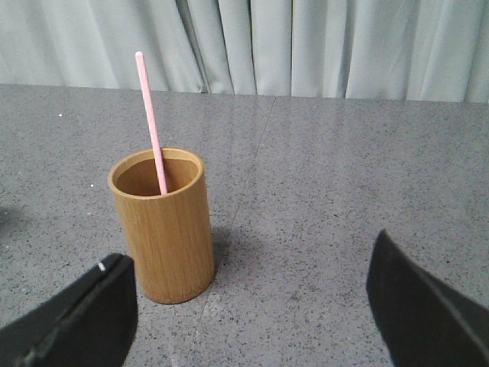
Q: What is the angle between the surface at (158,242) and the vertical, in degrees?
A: 0
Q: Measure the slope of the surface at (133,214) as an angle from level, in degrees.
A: 90
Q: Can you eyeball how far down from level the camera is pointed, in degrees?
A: 36
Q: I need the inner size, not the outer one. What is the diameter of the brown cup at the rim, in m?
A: 0.077
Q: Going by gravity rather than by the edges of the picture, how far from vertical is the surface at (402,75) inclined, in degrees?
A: 3
